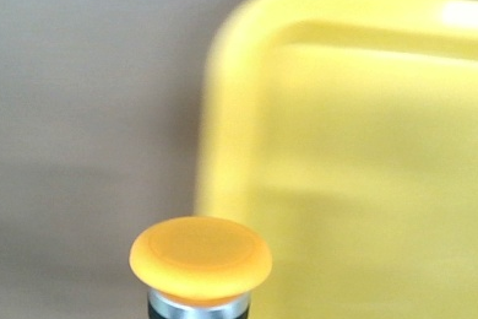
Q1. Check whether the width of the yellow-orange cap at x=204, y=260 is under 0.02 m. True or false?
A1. false

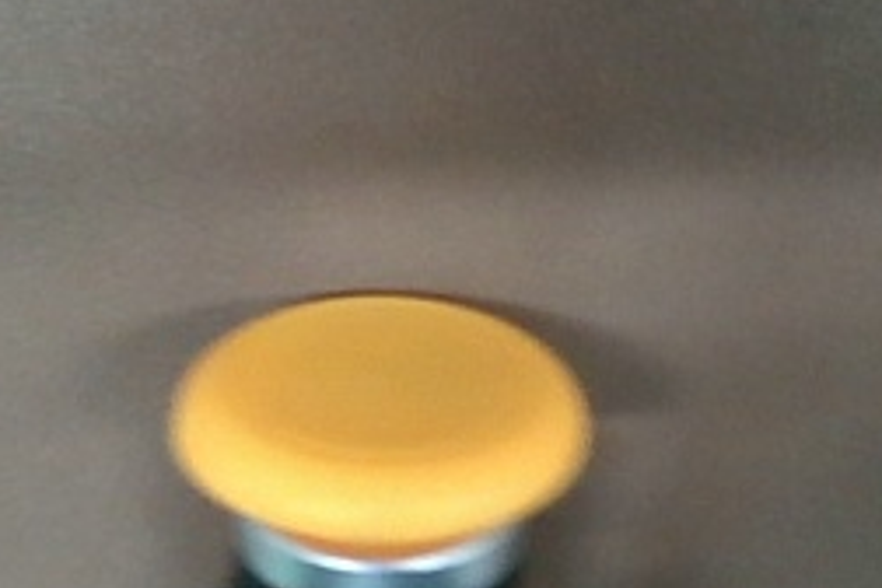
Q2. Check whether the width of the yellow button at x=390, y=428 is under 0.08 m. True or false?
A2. true

